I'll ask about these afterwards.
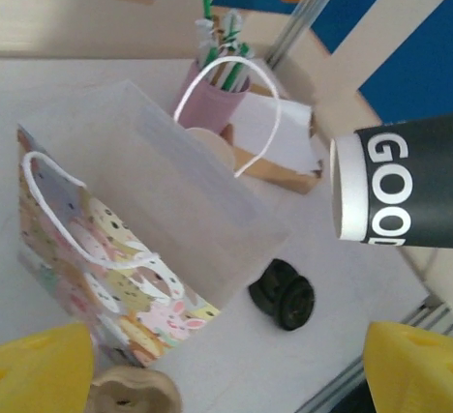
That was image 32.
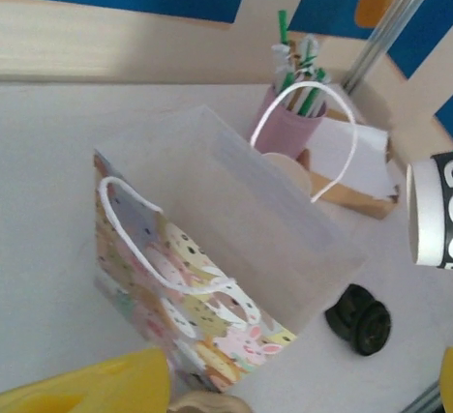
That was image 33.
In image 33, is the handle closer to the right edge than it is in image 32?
yes
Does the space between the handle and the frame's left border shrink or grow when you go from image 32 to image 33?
grow
